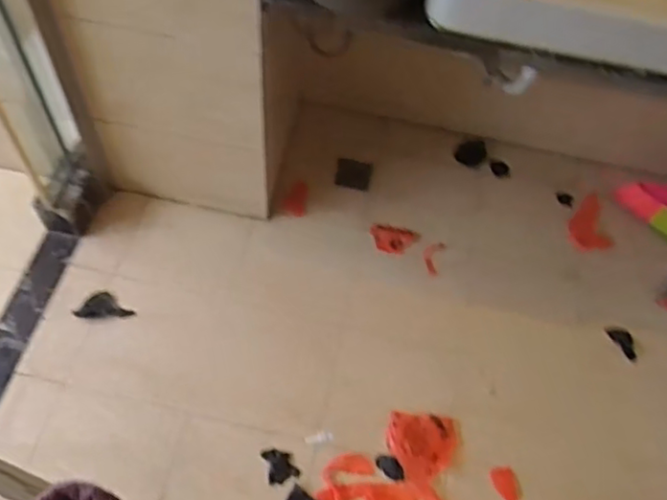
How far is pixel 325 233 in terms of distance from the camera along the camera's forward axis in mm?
1786

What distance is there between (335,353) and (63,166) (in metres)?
0.834

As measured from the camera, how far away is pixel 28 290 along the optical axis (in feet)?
5.041

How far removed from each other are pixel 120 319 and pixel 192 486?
43.2 centimetres

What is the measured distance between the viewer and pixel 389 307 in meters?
1.658

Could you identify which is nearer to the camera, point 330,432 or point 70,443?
point 70,443

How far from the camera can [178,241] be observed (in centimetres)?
166.5

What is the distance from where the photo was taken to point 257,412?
1.449 metres

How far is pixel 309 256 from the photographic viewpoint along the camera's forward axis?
1715 mm

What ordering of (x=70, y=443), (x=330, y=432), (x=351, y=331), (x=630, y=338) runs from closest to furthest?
1. (x=70, y=443)
2. (x=330, y=432)
3. (x=351, y=331)
4. (x=630, y=338)

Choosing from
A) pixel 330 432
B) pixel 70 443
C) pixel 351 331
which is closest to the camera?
pixel 70 443

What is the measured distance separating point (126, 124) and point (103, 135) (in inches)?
2.92

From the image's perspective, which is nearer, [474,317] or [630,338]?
[474,317]

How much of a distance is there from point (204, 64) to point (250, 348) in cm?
65.8

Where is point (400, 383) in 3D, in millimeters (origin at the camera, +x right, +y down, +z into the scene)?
(161, 323, 1551)

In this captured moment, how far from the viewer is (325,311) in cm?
163.5

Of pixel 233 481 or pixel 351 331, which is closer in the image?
pixel 233 481

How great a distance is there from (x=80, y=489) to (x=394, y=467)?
1.097 meters

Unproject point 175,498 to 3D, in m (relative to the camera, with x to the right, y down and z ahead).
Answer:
(-0.321, 0.507, 1.308)

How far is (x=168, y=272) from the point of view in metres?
1.601

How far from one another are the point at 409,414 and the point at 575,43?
0.950 meters

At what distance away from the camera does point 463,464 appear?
1.462 m

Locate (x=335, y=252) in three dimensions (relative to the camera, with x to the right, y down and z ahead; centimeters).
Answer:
(0.6, 0.6, 174.0)
